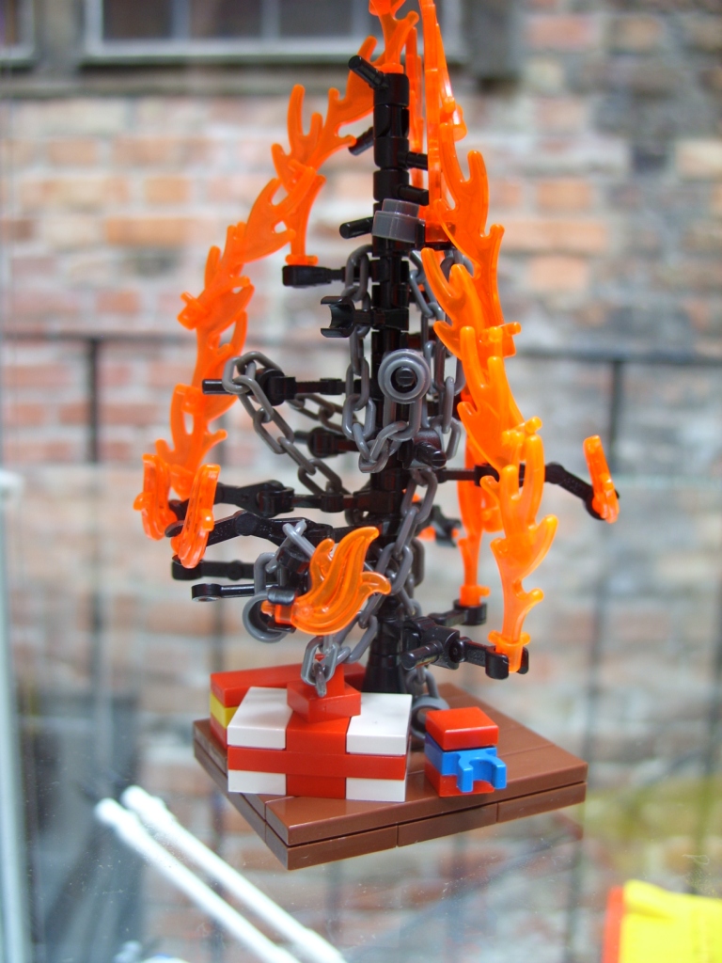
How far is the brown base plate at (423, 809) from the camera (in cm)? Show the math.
Edge pixels: (232, 802), (570, 753)
True span ≈ 5.3 cm
Apparent span = sqrt((570 - 232)^2 + (802 - 753)^2) = 342 px
Focal length ≈ 1060 px
Distance from the camera = focal length * true span / apparent span = 1060 * 5.3 / 342 = 16.4 cm
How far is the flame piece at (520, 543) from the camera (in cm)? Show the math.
Edge pixels: (506, 432), (515, 672)
True span ≈ 3.2 cm
Apparent span = sqrt((515 - 506)^2 + (672 - 432)^2) = 240 px
Distance from the camera = focal length * true span / apparent span = 1060 * 3.2 / 240 = 14.1 cm
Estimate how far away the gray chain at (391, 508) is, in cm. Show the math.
Edge pixels: (374, 224), (430, 705)
True span ≈ 7.3 cm
Apparent span = sqrt((430 - 374)^2 + (705 - 224)^2) = 484 px
Distance from the camera = focal length * true span / apparent span = 1060 * 7.3 / 484 = 16.0 cm
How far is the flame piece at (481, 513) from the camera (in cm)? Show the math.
Edge pixels: (467, 438), (467, 607)
True span ≈ 2.8 cm
Apparent span = 607 - 438 = 169 px
Distance from the camera = focal length * true span / apparent span = 1060 * 2.8 / 169 = 17.6 cm
